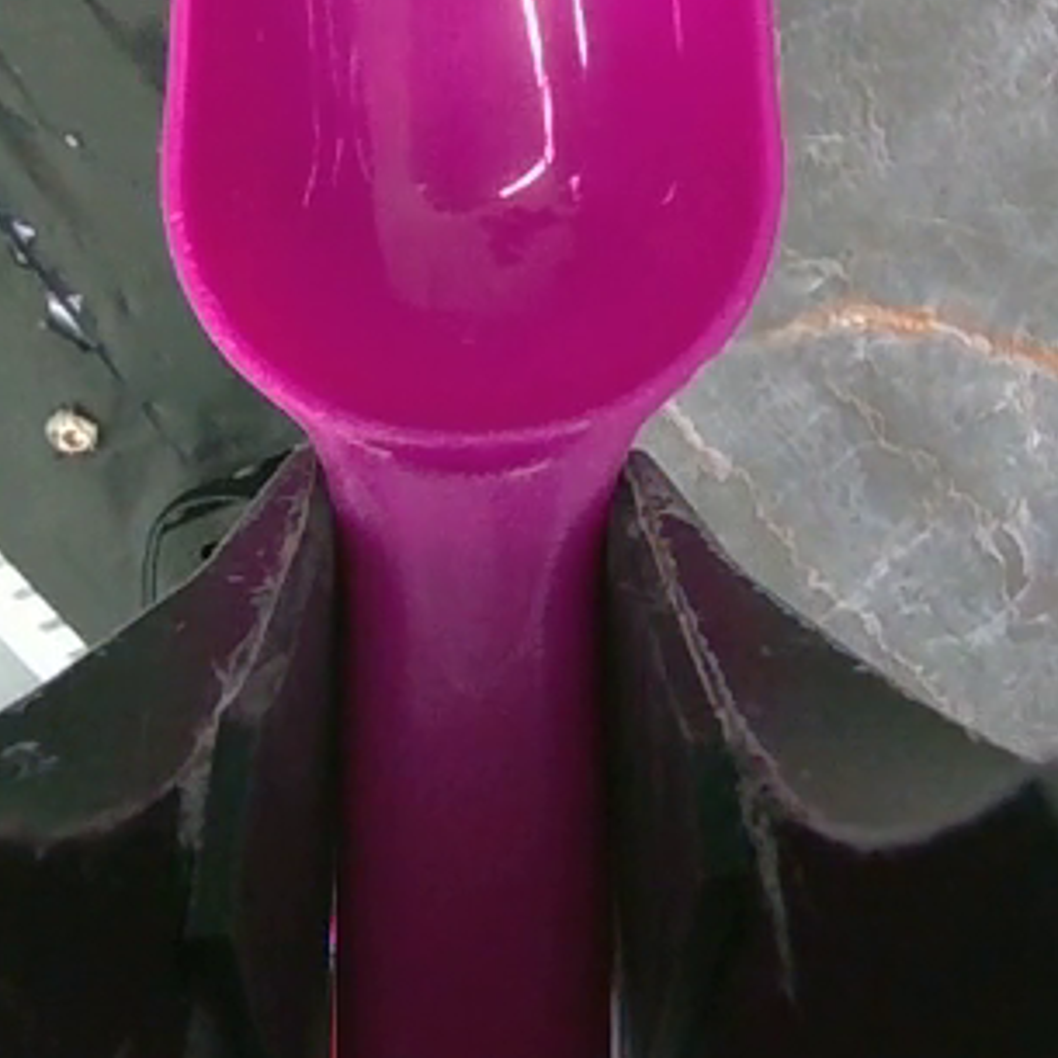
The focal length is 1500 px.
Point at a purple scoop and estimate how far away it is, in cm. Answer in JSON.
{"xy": [476, 60], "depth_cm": 15.9}
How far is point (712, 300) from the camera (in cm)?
13.4
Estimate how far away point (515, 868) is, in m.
0.12
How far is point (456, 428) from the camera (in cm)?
12.5
